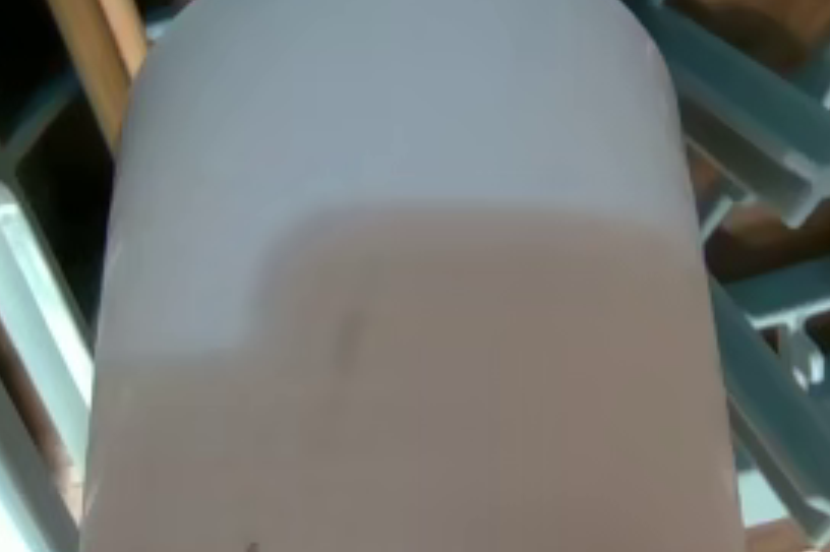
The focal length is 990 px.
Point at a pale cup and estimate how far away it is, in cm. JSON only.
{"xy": [407, 343], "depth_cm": 7.4}
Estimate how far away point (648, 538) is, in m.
0.073
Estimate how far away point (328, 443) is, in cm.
7.1
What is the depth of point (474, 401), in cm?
7.2
